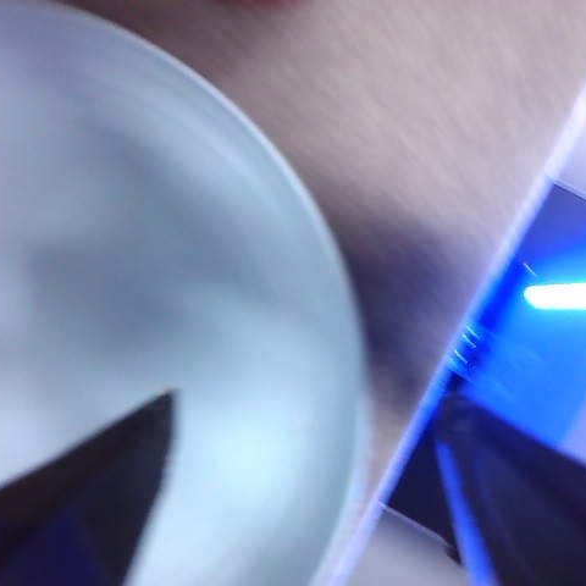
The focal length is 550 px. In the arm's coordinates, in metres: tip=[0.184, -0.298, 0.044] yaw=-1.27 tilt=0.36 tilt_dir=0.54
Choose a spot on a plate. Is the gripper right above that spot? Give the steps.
Plate: at (94, 244)
Where the gripper would land: (317, 386)
Error right in the picture: about -0.071 m
Error up in the picture: about 0.042 m
Picture right, in the arm's axes = (cos(yaw), sin(yaw)) = (cos(-1.27), sin(-1.27)) = (0.296, -0.955)
Picture up, in the arm's axes = (-sin(yaw), cos(yaw)) = (0.955, 0.296)
Move = error right * picture right + error up * picture up = -0.071 * (0.296, -0.955) + 0.042 * (0.955, 0.296) = (0.019, 0.080) m
Target = tip + move = (0.184, -0.298) + (0.019, 0.080) = (0.203, -0.218) m
Distance to move = sqrt(0.019^2 + 0.080^2) = 0.082 m
Lined up (within 0.02 m)? 0.082 >= 0.02, so no
